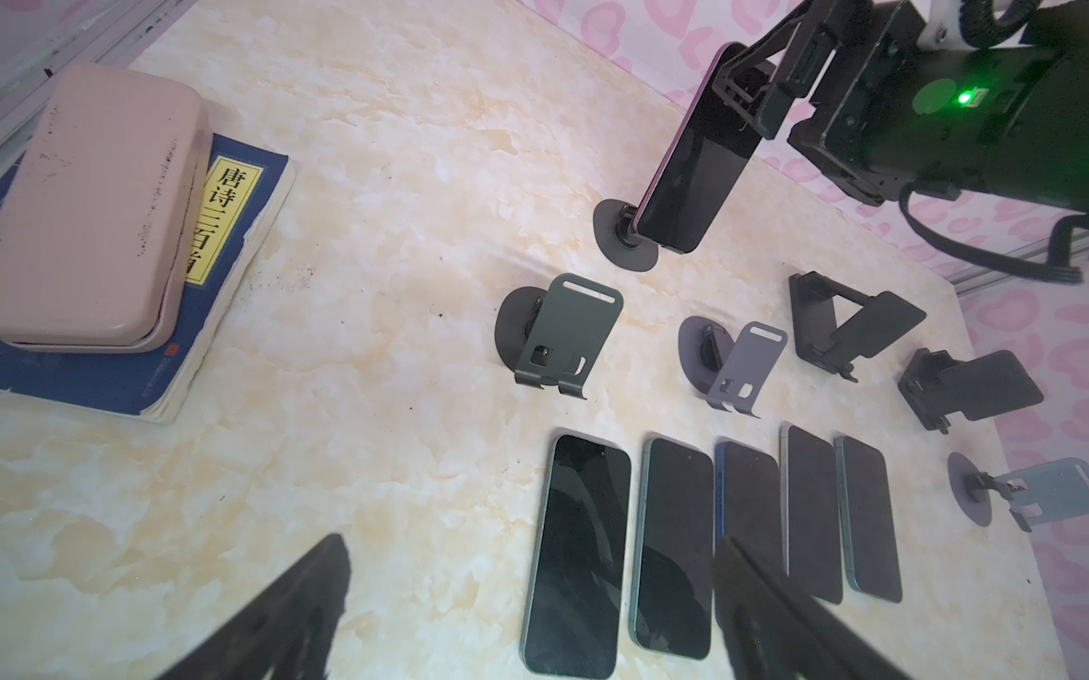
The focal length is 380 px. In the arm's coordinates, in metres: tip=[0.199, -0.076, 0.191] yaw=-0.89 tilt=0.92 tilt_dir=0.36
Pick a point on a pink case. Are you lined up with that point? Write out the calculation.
Pink case: pixel (100, 211)
Where the gripper would land if it went straight down: (416, 528)
Gap right in the picture ~ -0.188 m
Gap up in the picture ~ 0.151 m
Picture right, in the arm's axes = (cos(yaw), sin(yaw)) = (cos(-0.89), sin(-0.89)) = (0.629, -0.777)
Picture up, in the arm's axes = (-sin(yaw), cos(yaw)) = (0.777, 0.629)
Move = gap right * picture right + gap up * picture up = -0.188 * (0.629, -0.777) + 0.151 * (0.777, 0.629) = (-0.001, 0.241) m
Goal = tip + move = (0.199, -0.076) + (-0.001, 0.241) = (0.198, 0.165) m
Distance to move = sqrt((-0.001)**2 + 0.241**2) = 0.241 m
Lined up (within 0.02 m)? 0.241 >= 0.02, so no
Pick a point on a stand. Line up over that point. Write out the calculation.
Stand: pixel (553, 327)
Where the gripper would land if it went straight down: (416, 528)
Gap right in the picture ~ 0.072 m
Gap up in the picture ~ 0.123 m
Picture right, in the arm's axes = (cos(yaw), sin(yaw)) = (cos(-0.89), sin(-0.89)) = (0.629, -0.777)
Picture up, in the arm's axes = (-sin(yaw), cos(yaw)) = (0.777, 0.629)
Move = gap right * picture right + gap up * picture up = 0.072 * (0.629, -0.777) + 0.123 * (0.777, 0.629) = (0.141, 0.021) m
Goal = tip + move = (0.199, -0.076) + (0.141, 0.021) = (0.340, -0.055) m
Distance to move = sqrt(0.141**2 + 0.021**2) = 0.143 m
Lined up before moving (within 0.02 m)? 0.143 >= 0.02, so no
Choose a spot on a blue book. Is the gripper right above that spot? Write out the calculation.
Blue book: pixel (138, 386)
Where the gripper would land if it went straight down: (416, 528)
Gap right in the picture ~ -0.158 m
Gap up in the picture ~ 0.070 m
Picture right, in the arm's axes = (cos(yaw), sin(yaw)) = (cos(-0.89), sin(-0.89)) = (0.629, -0.777)
Picture up, in the arm's axes = (-sin(yaw), cos(yaw)) = (0.777, 0.629)
Move = gap right * picture right + gap up * picture up = -0.158 * (0.629, -0.777) + 0.070 * (0.777, 0.629) = (-0.045, 0.167) m
Goal = tip + move = (0.199, -0.076) + (-0.045, 0.167) = (0.154, 0.091) m
Distance to move = sqrt((-0.045)**2 + 0.167**2) = 0.173 m
Lined up (within 0.02 m)? 0.173 >= 0.02, so no
